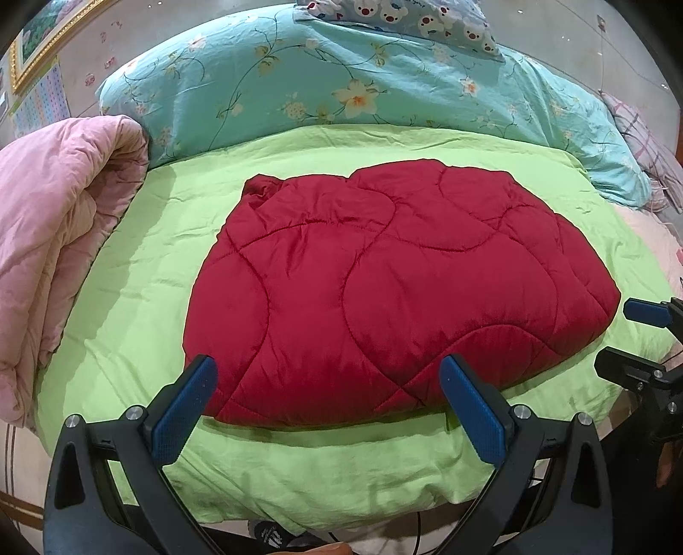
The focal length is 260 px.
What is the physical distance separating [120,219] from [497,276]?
0.742m

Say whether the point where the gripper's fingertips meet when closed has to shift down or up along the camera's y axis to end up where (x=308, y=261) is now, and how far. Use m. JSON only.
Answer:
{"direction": "up", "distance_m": 0.049}

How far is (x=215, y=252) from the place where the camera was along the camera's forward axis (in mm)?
254

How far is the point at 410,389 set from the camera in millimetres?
178

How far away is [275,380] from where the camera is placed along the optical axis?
17.6 cm

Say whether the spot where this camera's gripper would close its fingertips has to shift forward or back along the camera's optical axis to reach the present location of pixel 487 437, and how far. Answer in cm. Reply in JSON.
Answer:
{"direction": "back", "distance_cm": 6.9}

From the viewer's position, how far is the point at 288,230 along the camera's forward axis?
262mm

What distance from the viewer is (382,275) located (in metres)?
0.207

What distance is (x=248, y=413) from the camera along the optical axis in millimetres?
181

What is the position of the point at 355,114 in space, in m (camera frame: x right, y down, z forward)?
(0.067, -0.403, 0.553)

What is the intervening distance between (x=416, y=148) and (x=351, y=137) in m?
0.163

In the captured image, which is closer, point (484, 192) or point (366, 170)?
point (484, 192)

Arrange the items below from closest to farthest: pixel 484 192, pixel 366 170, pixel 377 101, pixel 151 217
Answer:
pixel 484 192, pixel 366 170, pixel 151 217, pixel 377 101

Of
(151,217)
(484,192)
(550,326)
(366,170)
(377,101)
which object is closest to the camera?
(550,326)

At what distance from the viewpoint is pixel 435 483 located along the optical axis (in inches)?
7.15

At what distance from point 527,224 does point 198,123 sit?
2.288 feet

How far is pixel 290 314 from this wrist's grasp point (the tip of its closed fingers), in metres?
0.073

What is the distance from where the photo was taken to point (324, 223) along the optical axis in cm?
26.2

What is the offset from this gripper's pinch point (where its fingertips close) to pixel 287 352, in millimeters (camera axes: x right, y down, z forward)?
(-29, 18, 51)

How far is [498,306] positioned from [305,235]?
0.187 meters

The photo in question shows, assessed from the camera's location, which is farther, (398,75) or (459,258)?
(398,75)

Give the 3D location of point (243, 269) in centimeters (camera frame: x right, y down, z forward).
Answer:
(-7.8, -0.9, 23.4)

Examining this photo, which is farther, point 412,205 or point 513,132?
point 513,132

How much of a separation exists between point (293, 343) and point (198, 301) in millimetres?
102

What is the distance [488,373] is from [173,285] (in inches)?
15.87

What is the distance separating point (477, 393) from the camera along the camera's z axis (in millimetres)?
75

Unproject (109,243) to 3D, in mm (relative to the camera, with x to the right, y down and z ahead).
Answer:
(-490, -80, 437)
